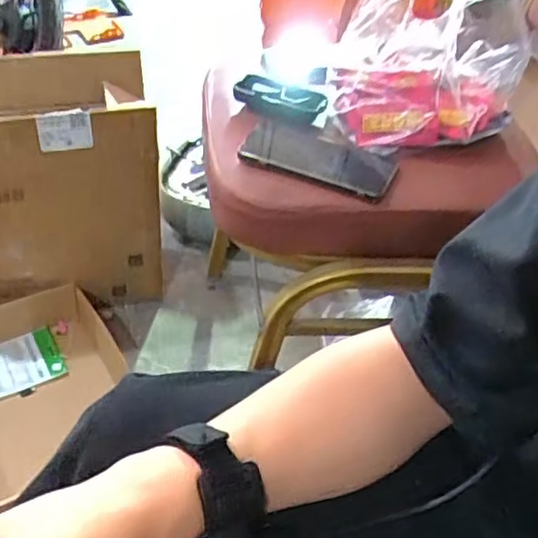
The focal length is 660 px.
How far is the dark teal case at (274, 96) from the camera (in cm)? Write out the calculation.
Edge pixels: (233, 88), (324, 112)
Physical span ~ 11.4 cm
Span in pixels = sqrt((324 - 233)**2 + (112 - 88)**2) = 94 px
Distance from the camera = focal length * physical span / span in pixels = 660 * 11.4 / 94 = 80.0 cm
